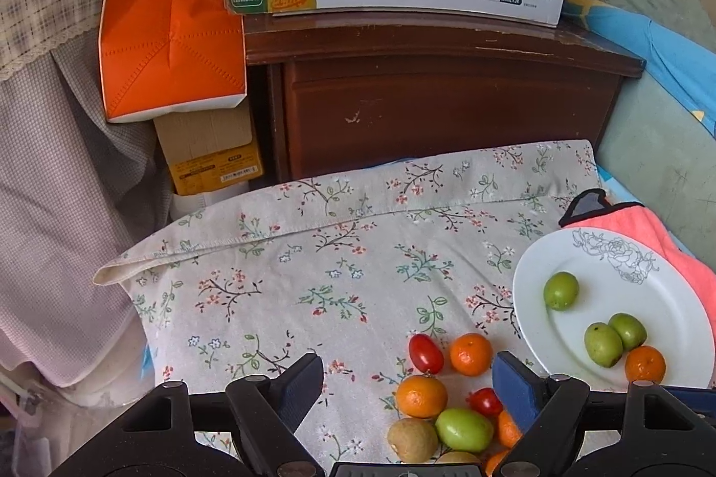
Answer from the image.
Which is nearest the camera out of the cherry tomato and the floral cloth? The cherry tomato
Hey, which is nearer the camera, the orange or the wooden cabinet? The orange
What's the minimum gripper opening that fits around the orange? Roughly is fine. 3 cm
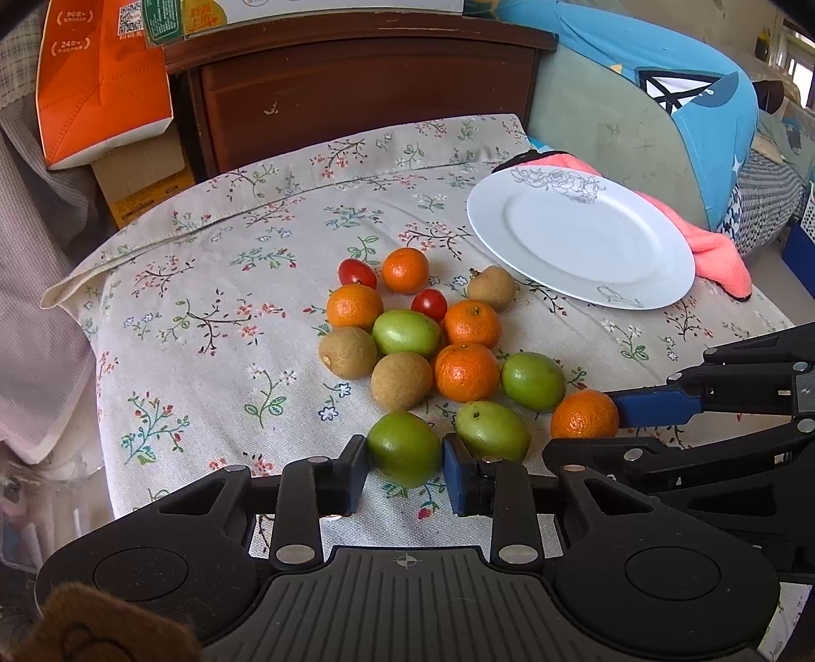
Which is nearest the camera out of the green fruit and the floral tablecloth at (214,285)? The green fruit
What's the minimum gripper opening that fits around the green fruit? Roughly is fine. 3 cm
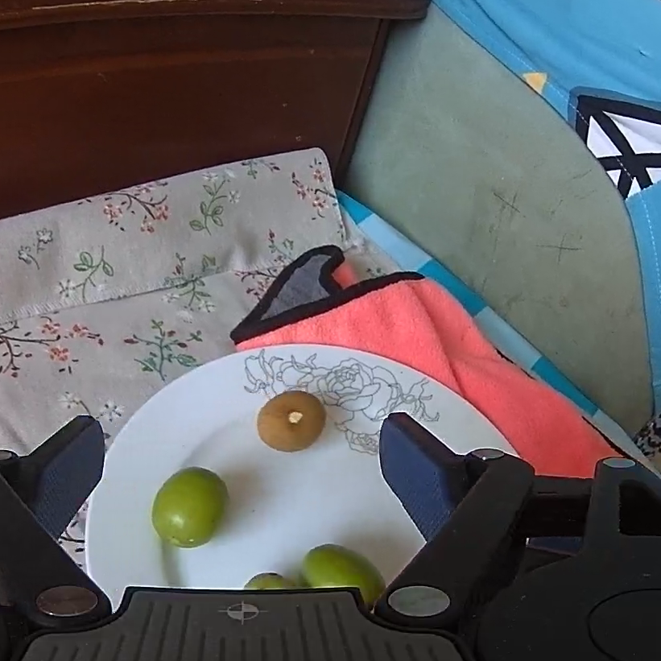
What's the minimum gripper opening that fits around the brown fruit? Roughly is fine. 3 cm
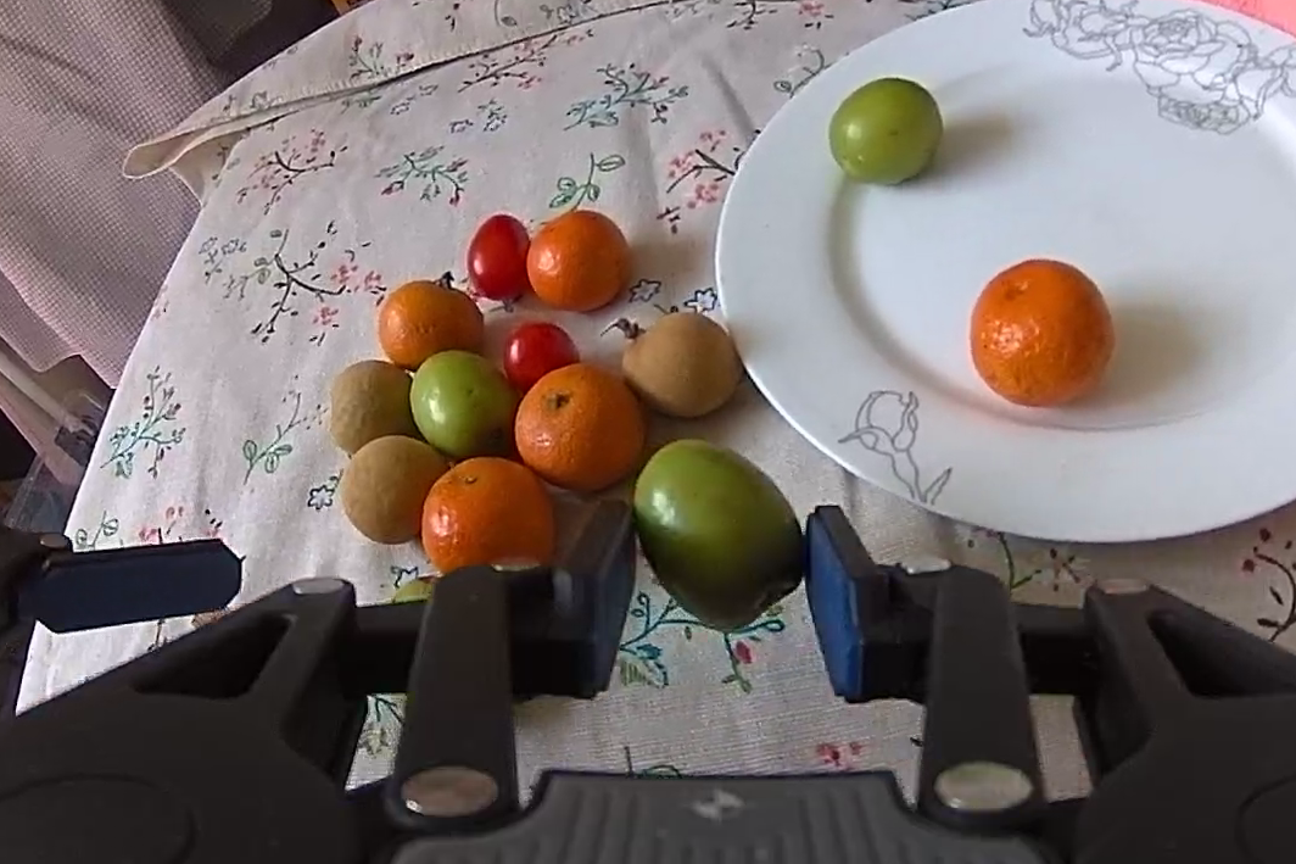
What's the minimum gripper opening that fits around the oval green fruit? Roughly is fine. 2 cm
